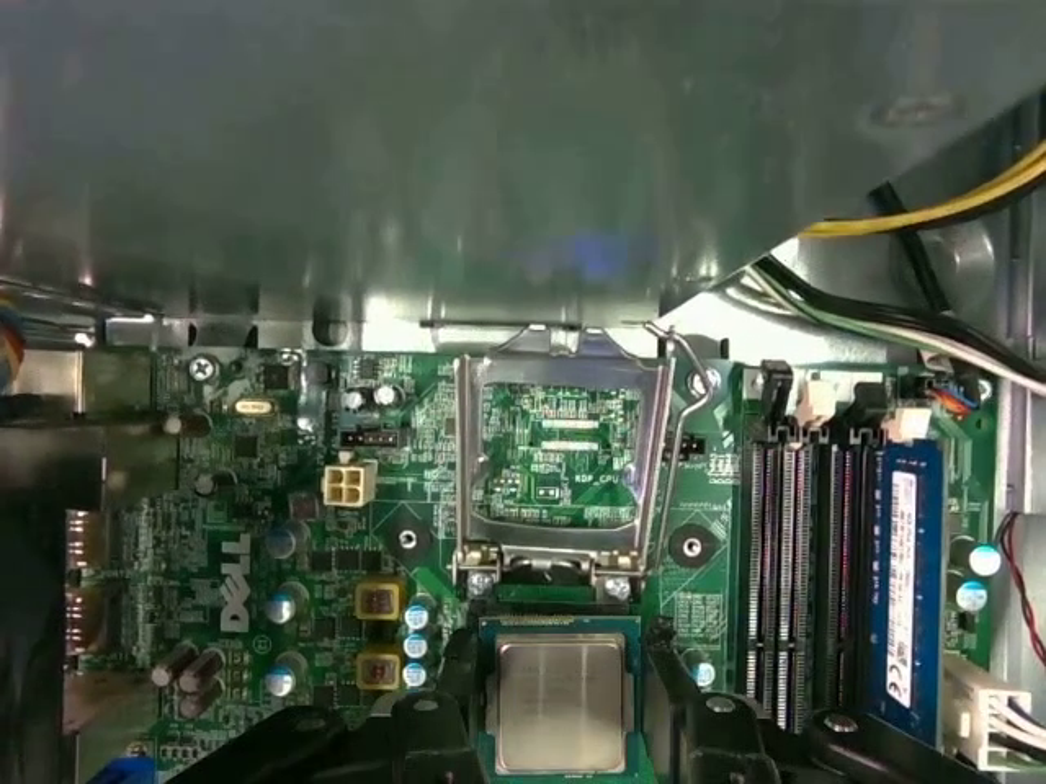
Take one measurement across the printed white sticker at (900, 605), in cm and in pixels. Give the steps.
True span ≈ 5.3 cm
Edge pixels: (898, 701), (905, 472)
Span in pixels = √((905 − 898)² + (701 − 472)²) = 229 px
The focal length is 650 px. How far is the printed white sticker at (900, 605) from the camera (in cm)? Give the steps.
Distance from the camera = focal length × true span / span in pixels = 650 × 5.3 / 229 = 15.0 cm
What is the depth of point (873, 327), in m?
0.165
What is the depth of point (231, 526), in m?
0.173
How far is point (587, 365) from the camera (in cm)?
14.2
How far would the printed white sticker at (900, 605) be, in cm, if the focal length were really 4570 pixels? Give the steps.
Distance from the camera = focal length × true span / span in pixels = 4570 × 5.3 / 229 = 105.8 cm
